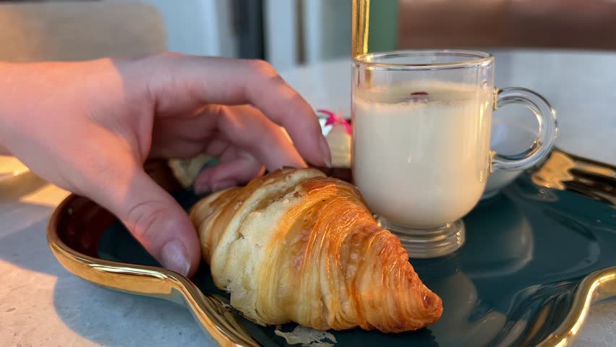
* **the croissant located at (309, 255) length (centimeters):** 9.6
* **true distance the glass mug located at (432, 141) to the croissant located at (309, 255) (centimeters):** 7.3
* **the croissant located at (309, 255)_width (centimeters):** 5.5
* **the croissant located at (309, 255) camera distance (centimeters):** 25.1
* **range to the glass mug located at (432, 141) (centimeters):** 28.4
